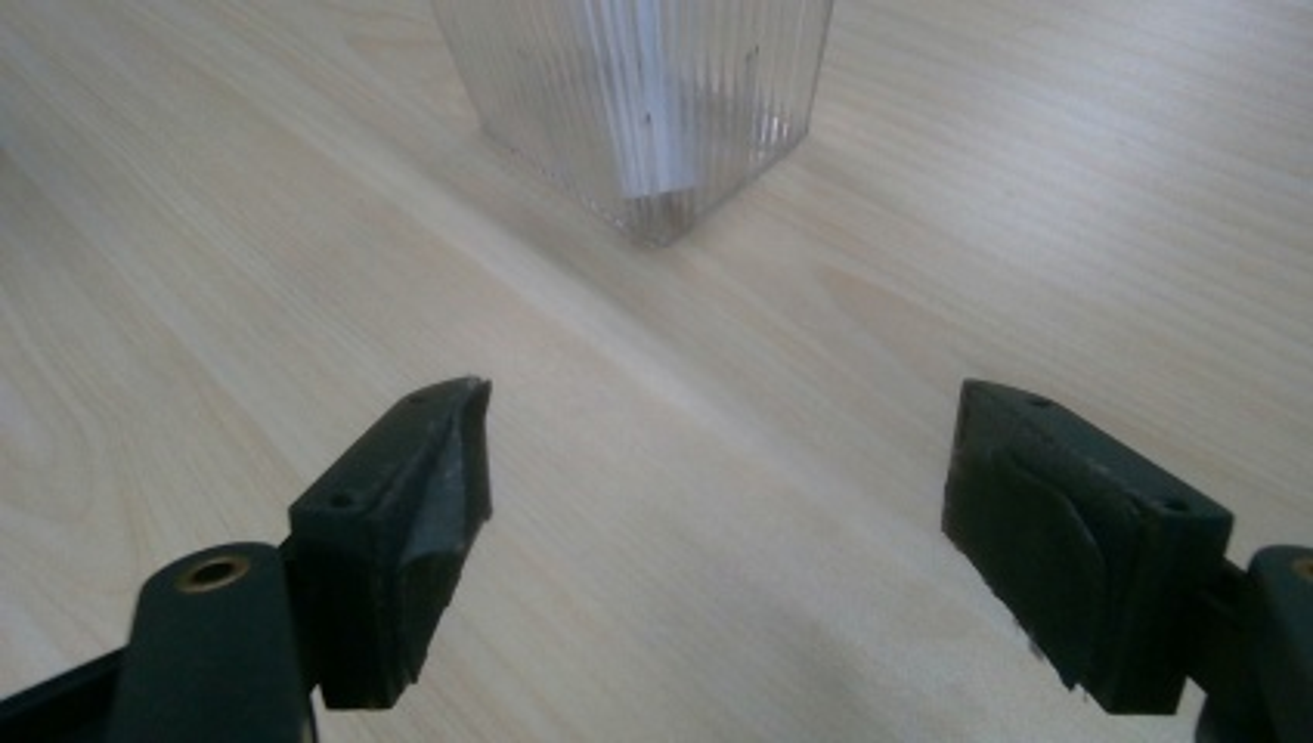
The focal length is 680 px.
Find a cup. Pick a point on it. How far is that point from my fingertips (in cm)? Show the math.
Where the fingertips would meet: at (708, 410), depth: about 11.2 cm
Cup: at (633, 106), depth: about 17.0 cm
Ahead = object depth - fingertip depth = 17.0 - 11.2 = 5.8 cm
Right of the fingertips: about -1.4 cm
Down from the fingertips: about -7.3 cm
Distance = sqrt(ahead^2 + right^2 + down^2) = sqrt(5.8^2 + (-1.4)^2 + (-7.3)^2) = 9.4 cm
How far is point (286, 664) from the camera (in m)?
0.05
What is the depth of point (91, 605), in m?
0.17
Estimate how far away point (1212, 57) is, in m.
0.25
